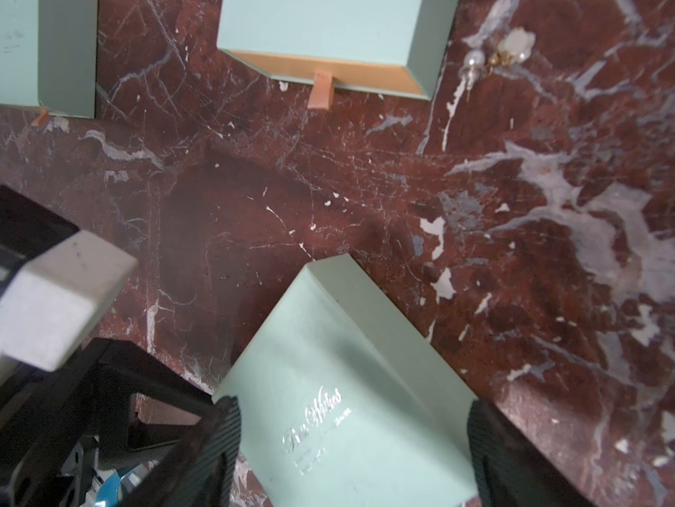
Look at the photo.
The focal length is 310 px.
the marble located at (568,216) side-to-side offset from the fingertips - 7.8 cm right.
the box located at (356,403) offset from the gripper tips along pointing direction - 1.4 cm.
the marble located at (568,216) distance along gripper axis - 4.0 cm.
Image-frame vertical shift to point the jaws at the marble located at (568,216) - Up.
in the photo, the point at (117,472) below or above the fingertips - Below.
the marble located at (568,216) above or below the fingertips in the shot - Above.
